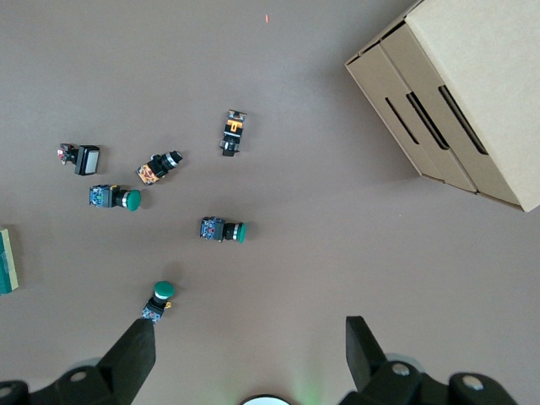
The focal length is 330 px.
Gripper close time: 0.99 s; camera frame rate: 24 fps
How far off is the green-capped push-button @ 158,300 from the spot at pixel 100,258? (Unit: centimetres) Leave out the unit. 13.6
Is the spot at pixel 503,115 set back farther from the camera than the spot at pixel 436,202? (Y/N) N.
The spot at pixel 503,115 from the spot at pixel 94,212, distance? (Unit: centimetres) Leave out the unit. 62.7
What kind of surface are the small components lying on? They are lying on a smooth, plain grey surface.
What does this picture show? Several small dark components, some with green round ends, are scattered on a grey surface near a pale box-like object with dark slots, with black gripper fingers at the bottom edge.
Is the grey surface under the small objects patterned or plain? Plain, with no pattern
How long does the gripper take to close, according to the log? The gripper takes 0.99 s to close.
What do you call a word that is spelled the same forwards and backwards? It is called a palindrome.
